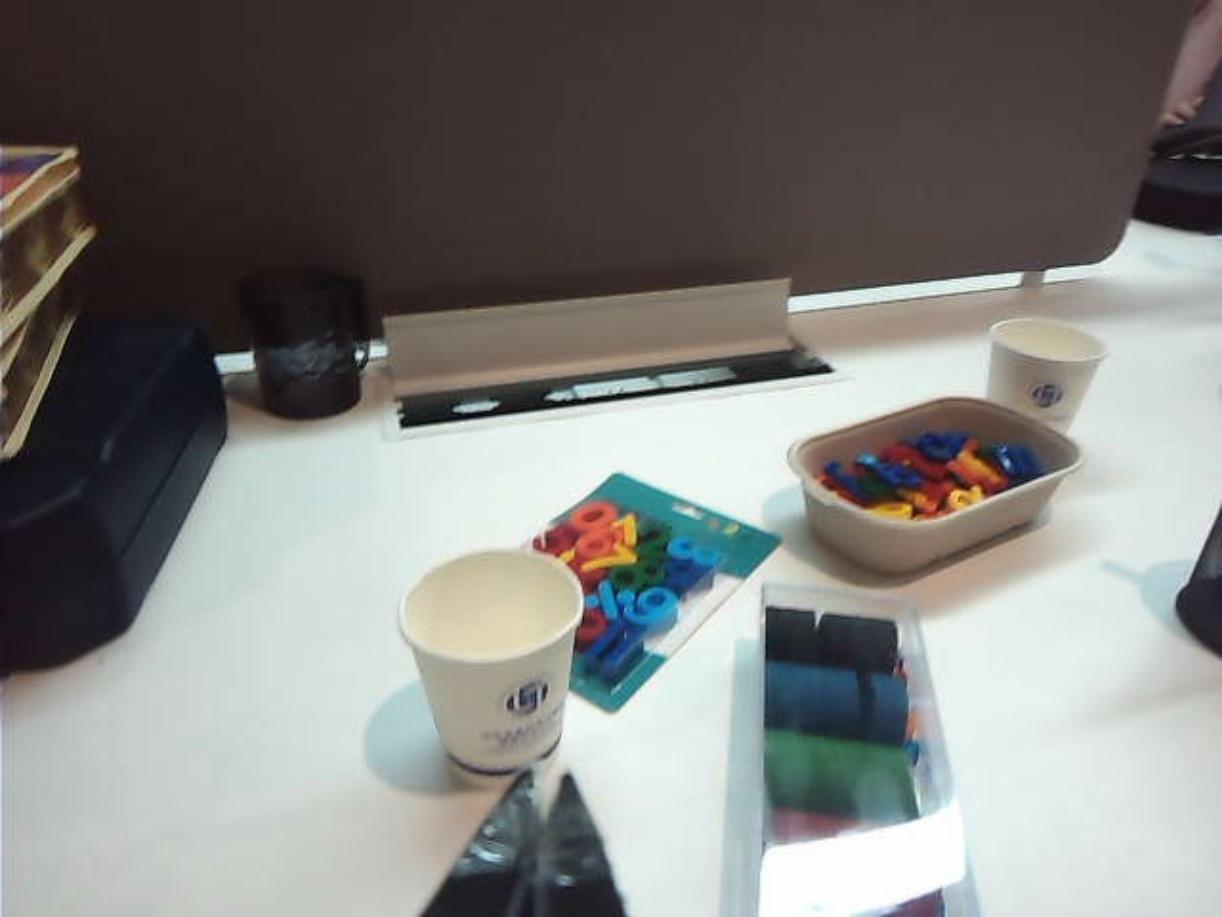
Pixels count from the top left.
Which way the container at (888, 545) moves to reach the white paper cup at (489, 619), left or right in the image: left.
In the camera's frame, moving the teal packet at (659, 558) to where the white paper cup at (489, 619) is takes 8.2 cm left, 1.6 cm down and 10.5 cm back.
